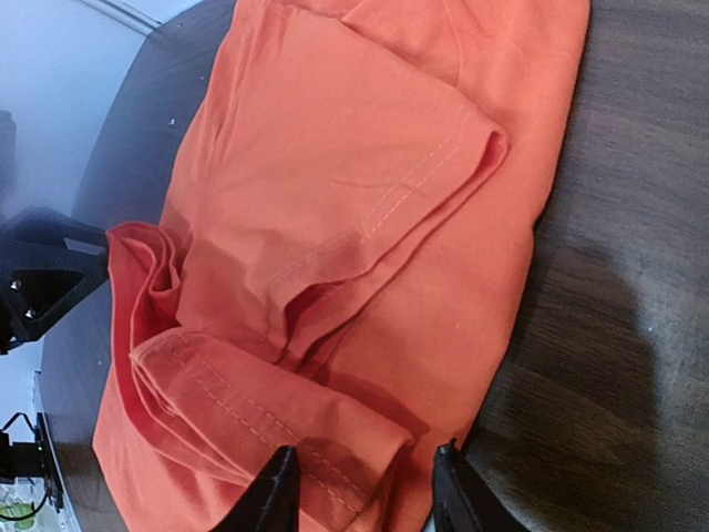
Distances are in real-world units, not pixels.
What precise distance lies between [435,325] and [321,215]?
0.207ft

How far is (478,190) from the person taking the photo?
0.109 m

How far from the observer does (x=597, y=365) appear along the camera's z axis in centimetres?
9.0

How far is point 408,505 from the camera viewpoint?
0.339 feet

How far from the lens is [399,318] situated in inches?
4.74

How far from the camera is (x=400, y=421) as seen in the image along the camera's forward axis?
0.370 ft

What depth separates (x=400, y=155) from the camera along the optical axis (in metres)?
0.129

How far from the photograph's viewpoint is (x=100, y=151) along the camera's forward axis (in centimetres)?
45.9

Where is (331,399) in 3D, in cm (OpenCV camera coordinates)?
(-0.8, 4.0, 10.6)

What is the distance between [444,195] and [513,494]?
9.7 cm

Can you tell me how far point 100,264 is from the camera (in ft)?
0.606

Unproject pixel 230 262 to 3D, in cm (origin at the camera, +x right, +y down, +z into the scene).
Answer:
(-6.1, -0.1, 17.0)

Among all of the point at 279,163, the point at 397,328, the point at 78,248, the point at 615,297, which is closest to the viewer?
the point at 615,297

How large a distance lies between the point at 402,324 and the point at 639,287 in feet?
0.246

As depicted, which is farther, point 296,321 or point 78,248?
point 78,248

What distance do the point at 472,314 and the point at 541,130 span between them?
6.0 cm

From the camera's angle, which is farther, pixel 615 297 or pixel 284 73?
pixel 284 73

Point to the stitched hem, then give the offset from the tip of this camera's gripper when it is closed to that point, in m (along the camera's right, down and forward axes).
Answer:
(277, 427), offset (-0.026, -0.006, 0.010)
